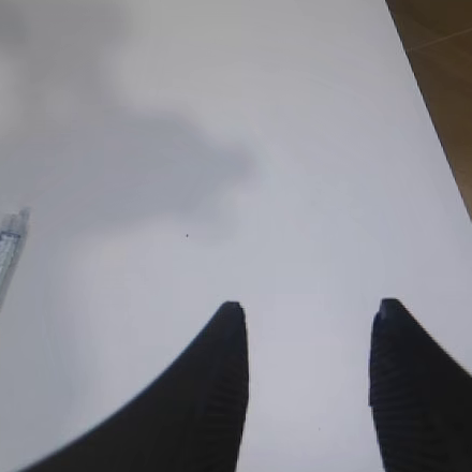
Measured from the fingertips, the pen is 26.4 cm away.
